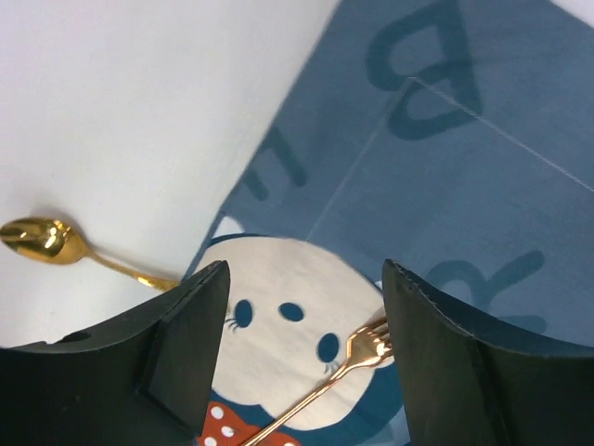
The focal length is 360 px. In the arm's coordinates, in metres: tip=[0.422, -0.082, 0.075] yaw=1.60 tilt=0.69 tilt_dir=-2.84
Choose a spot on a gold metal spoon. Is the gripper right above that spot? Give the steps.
Gold metal spoon: pixel (42, 239)
Where the gripper would land: (326, 237)
Gap right in the picture ≈ -0.190 m
Gap up in the picture ≈ -0.009 m
Picture right, in the arm's axes = (cos(yaw), sin(yaw)) = (cos(1.60), sin(1.60)) = (-0.029, 1.000)
Picture up, in the arm's axes = (-sin(yaw), cos(yaw)) = (-1.000, -0.029)
Move = gap right · picture right + gap up · picture up = -0.190 · (-0.029, 1.000) + (-0.009) · (-1.000, -0.029) = (0.015, -0.190) m
Goal = tip + move = (0.422, -0.082) + (0.015, -0.190) = (0.437, -0.272) m
Distance to move = √(0.015² + (-0.190)²) = 0.191 m
Lined up (within 0.02 m)? 0.191 ≥ 0.02, so no
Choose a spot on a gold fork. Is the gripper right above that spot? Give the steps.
Gold fork: pixel (368, 344)
Where the gripper would land: (326, 237)
Gap right in the picture ≈ 0.025 m
Gap up in the picture ≈ -0.063 m
Picture right, in the arm's axes = (cos(yaw), sin(yaw)) = (cos(1.60), sin(1.60)) = (-0.029, 1.000)
Picture up, in the arm's axes = (-sin(yaw), cos(yaw)) = (-1.000, -0.029)
Move = gap right · picture right + gap up · picture up = 0.025 · (-0.029, 1.000) + (-0.063) · (-1.000, -0.029) = (0.062, 0.027) m
Goal = tip + move = (0.422, -0.082) + (0.062, 0.027) = (0.484, -0.055) m
Distance to move = √(0.062² + 0.027²) = 0.068 m
Lined up (within 0.02 m)? 0.068 ≥ 0.02, so no
